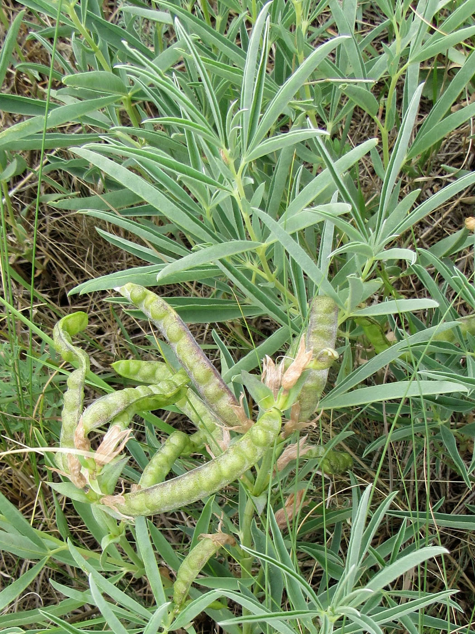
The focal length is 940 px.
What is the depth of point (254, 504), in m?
0.341
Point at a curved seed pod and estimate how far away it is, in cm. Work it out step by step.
Position in the image: (202, 473)
Edge pixels: (122, 514), (280, 429)
Size in pixels = sqrt((280 - 122)^2 + (514 - 429)^2) = 179 px
Actual size: about 6.0 cm
Distance = focal length * actual size / size in pixels = 940 * 6.0 / 179 = 31.5 cm
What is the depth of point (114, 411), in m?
0.322
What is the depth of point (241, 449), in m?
0.309
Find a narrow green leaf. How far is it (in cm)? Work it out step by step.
Position in the image: (397, 157)
Edge pixels: (376, 234), (421, 84)
Size in pixels = sqrt((421 - 376)^2 + (234 - 84)^2) = 157 px
Actual size: about 5.4 cm
Distance = focal length * actual size / size in pixels = 940 * 5.4 / 157 = 32.3 cm
